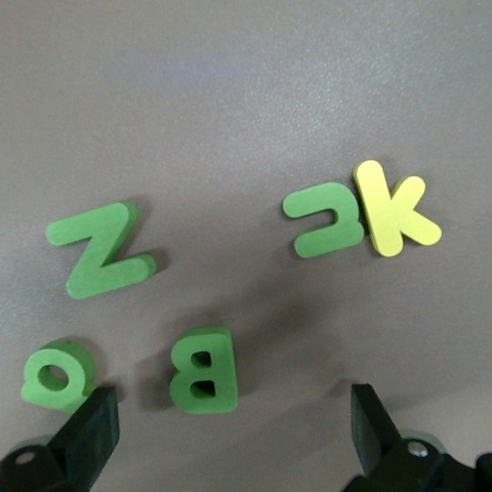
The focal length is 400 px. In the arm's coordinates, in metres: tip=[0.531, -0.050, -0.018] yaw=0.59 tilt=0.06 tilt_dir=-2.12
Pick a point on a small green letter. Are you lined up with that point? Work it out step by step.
Small green letter: pixel (203, 384)
Going straight down, the gripper lands at: (235, 392)
Offset right in the picture ≈ -0.011 m
Offset up in the picture ≈ 0.009 m
Picture right, in the arm's axes = (cos(yaw), sin(yaw)) = (cos(0.59), sin(0.59)) = (0.831, 0.556)
Picture up, in the arm's axes = (-sin(yaw), cos(yaw)) = (-0.556, 0.831)
Move = offset right · picture right + offset up · picture up = -0.011 · (0.831, 0.556) + 0.009 · (-0.556, 0.831) = (-0.014, 0.001) m
Target = tip + move = (0.531, -0.050) + (-0.014, 0.001) = (0.517, -0.049) m
Distance to move = √((-0.014)² + 0.001²) = 0.014 m
Lined up (within 0.02 m)? 0.014 < 0.02, so yes
